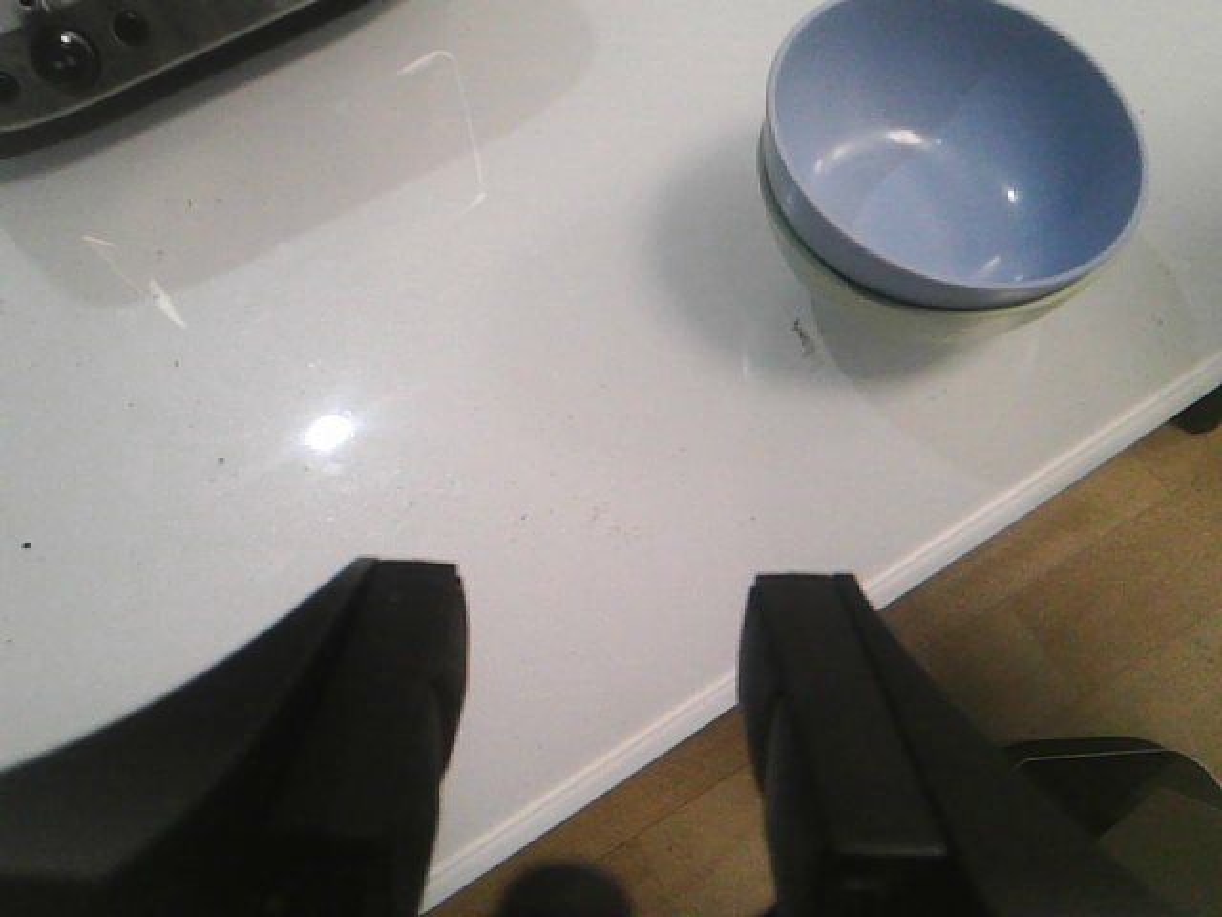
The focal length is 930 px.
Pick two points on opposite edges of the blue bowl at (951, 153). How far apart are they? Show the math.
Real size ≈ 13.1 cm
Edges: (762, 154), (1142, 154)
Size in pixels = 1142 - 762 = 380 px
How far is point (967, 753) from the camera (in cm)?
8.1
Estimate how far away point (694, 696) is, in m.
0.319
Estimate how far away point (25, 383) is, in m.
0.391
